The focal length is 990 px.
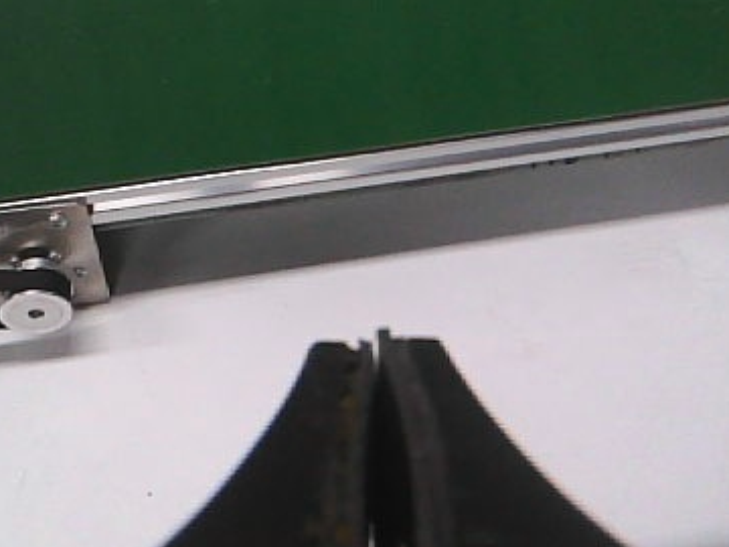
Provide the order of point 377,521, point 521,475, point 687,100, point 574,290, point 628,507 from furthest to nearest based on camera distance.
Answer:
point 574,290
point 687,100
point 628,507
point 377,521
point 521,475

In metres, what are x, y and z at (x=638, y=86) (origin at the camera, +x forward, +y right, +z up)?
(0.423, 0.118, 0.081)

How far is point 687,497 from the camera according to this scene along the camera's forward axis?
38.9 centimetres

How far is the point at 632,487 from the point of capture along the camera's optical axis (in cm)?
39.2

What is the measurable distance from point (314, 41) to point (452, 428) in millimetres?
365

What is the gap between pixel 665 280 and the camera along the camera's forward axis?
44.9 cm

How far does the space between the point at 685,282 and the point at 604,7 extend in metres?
0.13

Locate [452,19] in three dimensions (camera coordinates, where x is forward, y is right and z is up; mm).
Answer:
(451, 41, 117)

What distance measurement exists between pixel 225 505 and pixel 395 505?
0.03 m

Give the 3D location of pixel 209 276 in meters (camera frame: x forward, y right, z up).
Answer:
(0.449, -0.070, -0.001)

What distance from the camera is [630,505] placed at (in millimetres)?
387

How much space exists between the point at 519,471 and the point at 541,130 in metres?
0.34

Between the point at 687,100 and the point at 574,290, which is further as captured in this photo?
the point at 574,290

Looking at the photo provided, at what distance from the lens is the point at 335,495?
8.5 centimetres

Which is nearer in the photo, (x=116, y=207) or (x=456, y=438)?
(x=456, y=438)

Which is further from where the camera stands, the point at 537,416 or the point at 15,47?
the point at 15,47

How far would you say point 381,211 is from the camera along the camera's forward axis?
473 mm

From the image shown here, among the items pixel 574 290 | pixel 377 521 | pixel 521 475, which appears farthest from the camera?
pixel 574 290

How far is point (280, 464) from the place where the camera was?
0.298ft

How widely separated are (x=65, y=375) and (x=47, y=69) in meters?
0.13

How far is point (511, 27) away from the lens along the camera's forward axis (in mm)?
446

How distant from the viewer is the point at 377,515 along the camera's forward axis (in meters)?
0.11

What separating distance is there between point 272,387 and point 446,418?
1.054 ft
